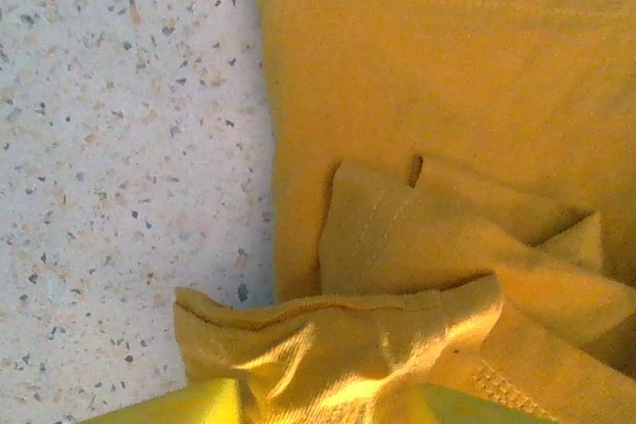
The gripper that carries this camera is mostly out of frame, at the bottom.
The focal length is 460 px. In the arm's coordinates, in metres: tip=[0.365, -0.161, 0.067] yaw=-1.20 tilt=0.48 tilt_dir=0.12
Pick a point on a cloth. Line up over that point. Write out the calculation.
Cloth: pixel (329, 346)
Where the gripper would land: (316, 383)
Offset right in the image ≈ 0.004 m
Offset up in the image ≈ 0.008 m
Image right, in the arm's axes = (cos(yaw), sin(yaw)) = (cos(-1.20), sin(-1.20)) = (0.362, -0.932)
Image up, in the arm's axes = (-sin(yaw), cos(yaw)) = (0.932, 0.362)
Move = offset right × image right + offset up × image up = 0.004 × (0.362, -0.932) + 0.008 × (0.932, 0.362) = (0.009, -0.001) m
Target = tip + move = (0.365, -0.161) + (0.009, -0.001) = (0.374, -0.162) m
Distance to move = √(0.009² + (-0.001)²) = 0.009 m
Lined up to begin with (within 0.02 m)? 0.009 < 0.02, so yes
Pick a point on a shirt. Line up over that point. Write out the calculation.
Shirt: pixel (364, 88)
Where the gripper would land: (316, 383)
Offset right in the image ≈ 0.020 m
Offset up in the image ≈ 0.081 m
Image right, in the arm's axes = (cos(yaw), sin(yaw)) = (cos(-1.20), sin(-1.20)) = (0.362, -0.932)
Image up, in the arm's axes = (-sin(yaw), cos(yaw)) = (0.932, 0.362)
Move = offset right × image right + offset up × image up = 0.020 × (0.362, -0.932) + 0.081 × (0.932, 0.362) = (0.083, 0.011) m
Target = tip + move = (0.365, -0.161) + (0.083, 0.011) = (0.448, -0.150) m
Distance to move = √(0.083² + 0.011²) = 0.084 m
Lined up to begin with (within 0.02 m)? 0.084 ≥ 0.02, so no
